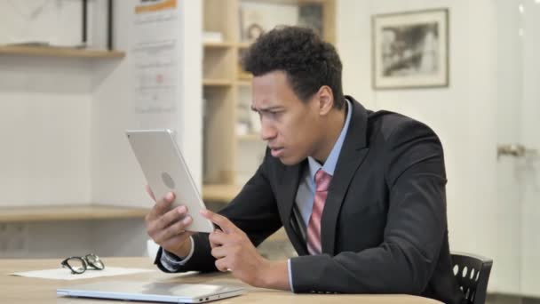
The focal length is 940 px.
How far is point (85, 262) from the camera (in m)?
2.438
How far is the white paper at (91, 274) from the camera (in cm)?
236.3
